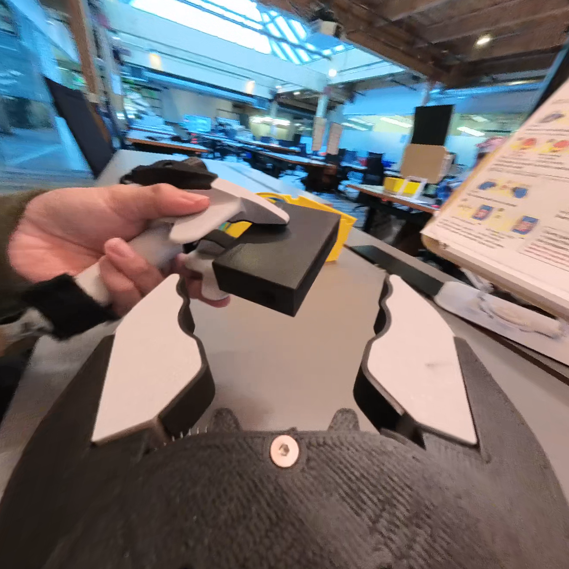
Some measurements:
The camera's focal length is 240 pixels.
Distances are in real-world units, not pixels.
| the spot at (523, 22) to the spot at (532, 175) straight line | 275 inches |
| the spot at (455, 168)-the spot at (532, 175) closer to camera | The spot at (532, 175) |
| the spot at (332, 343) z distance from camera | 12 inches |
| the spot at (415, 200) distance from lens | 73 inches |
| far object the spot at (523, 22) vs the spot at (23, 228) | The spot at (523, 22) |
| estimated 3D distance, the spot at (455, 168) to the spot at (415, 200) | 97 inches |
| Euclidean the spot at (23, 228)–the spot at (332, 343) | 12 inches |
